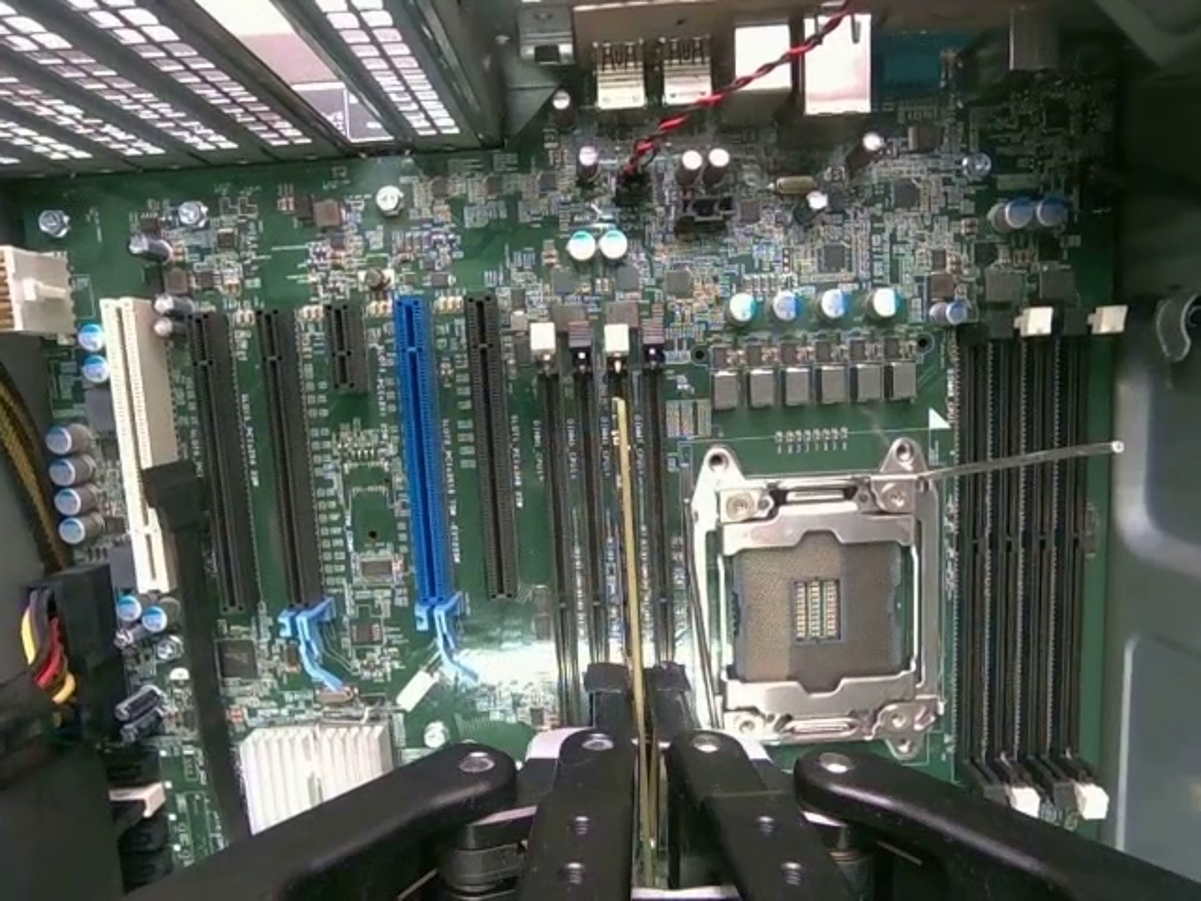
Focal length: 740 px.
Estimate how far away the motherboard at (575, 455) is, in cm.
22.6
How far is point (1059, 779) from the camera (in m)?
0.23
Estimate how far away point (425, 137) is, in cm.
20.8
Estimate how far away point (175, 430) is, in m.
0.23
